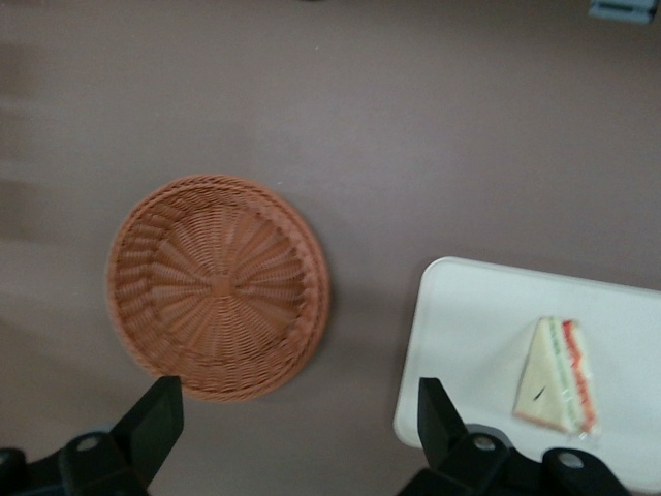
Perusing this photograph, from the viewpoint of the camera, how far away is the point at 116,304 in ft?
1.72

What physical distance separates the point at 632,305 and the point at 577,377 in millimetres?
118

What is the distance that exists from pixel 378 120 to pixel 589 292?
0.36m

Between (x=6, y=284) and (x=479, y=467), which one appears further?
(x=6, y=284)

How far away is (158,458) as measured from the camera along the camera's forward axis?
129mm

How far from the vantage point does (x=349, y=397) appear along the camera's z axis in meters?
0.56

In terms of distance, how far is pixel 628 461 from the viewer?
53.6 cm

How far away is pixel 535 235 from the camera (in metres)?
0.52

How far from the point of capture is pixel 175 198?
0.51 m

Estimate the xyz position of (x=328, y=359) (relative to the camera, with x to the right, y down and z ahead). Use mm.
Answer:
(-6, 148, 560)

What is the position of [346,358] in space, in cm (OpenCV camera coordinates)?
(1.8, 14.6, 55.8)

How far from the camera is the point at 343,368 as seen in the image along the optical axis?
55.9 centimetres

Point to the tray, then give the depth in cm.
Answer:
[465,342], 54.1 cm

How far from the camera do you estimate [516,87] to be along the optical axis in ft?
1.67

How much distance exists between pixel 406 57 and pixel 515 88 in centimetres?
14.5

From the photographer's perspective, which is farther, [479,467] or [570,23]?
[570,23]

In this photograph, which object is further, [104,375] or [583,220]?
[104,375]

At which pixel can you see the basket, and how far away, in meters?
(218, 284), 0.550 meters

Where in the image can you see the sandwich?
[558,377]

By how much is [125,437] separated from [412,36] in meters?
0.54
